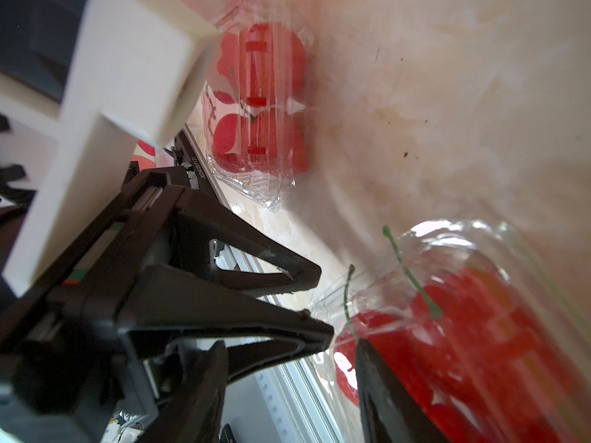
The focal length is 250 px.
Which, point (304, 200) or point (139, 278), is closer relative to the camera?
point (139, 278)

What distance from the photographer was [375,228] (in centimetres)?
12.4

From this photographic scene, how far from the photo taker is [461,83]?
86mm

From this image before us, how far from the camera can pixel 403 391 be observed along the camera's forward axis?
0.073m

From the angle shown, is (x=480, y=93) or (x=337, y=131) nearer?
(x=480, y=93)

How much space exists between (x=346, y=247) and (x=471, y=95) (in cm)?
8.3

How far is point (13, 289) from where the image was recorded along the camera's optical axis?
0.242 feet

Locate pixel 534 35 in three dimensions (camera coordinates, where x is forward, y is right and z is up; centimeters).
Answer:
(7.1, 6.7, 4.9)

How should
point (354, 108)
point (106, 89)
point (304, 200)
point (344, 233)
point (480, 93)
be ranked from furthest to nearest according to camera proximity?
point (304, 200)
point (344, 233)
point (354, 108)
point (480, 93)
point (106, 89)

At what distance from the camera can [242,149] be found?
14.6 centimetres

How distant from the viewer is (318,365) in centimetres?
18.4

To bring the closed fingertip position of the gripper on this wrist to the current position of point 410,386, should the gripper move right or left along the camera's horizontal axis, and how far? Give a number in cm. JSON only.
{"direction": "right", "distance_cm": 4.1}

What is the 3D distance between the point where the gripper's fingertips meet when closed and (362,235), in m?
0.067

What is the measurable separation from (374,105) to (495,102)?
44 millimetres

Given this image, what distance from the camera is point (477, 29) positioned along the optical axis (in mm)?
80

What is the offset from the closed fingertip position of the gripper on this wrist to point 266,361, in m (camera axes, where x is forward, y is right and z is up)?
(0.018, -0.010, -0.011)

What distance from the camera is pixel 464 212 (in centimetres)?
9.3

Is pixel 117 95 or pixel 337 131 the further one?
pixel 337 131

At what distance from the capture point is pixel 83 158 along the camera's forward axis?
6.8 cm

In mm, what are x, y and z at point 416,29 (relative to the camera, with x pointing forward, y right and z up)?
(93, 45, 67)

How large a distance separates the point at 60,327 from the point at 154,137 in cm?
5.9

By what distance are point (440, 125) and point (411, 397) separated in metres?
0.085

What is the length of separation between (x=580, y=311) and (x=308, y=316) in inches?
3.32

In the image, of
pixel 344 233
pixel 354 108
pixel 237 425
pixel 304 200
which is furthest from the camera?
pixel 237 425

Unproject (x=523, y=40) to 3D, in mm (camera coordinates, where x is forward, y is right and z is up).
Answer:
(73, 65, 49)

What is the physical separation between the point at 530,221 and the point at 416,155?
41 mm

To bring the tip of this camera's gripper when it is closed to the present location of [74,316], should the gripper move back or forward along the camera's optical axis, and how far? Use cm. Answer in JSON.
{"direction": "back", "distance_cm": 2.4}
